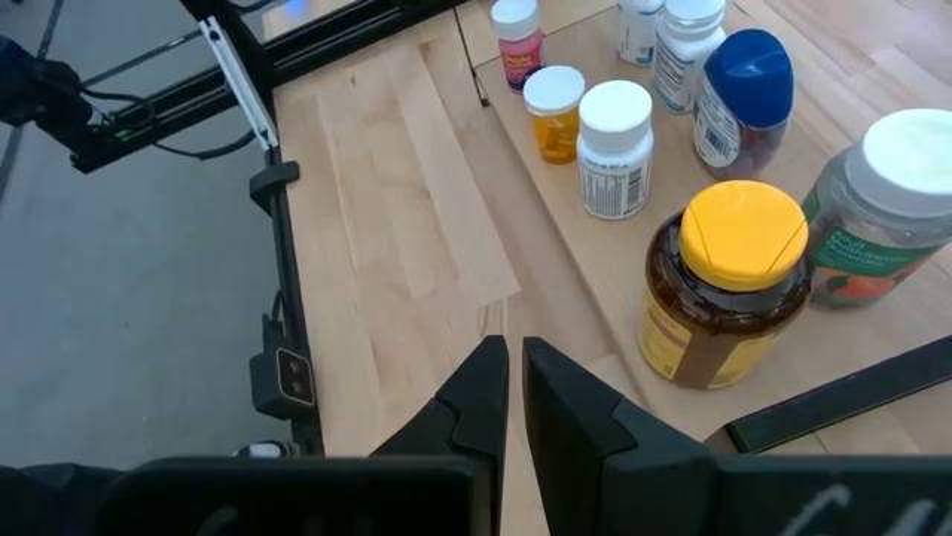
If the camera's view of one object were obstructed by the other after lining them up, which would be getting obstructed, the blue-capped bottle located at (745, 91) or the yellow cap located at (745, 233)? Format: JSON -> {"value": "the blue-capped bottle"}
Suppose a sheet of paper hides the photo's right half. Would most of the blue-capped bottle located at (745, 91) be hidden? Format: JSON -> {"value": "yes"}
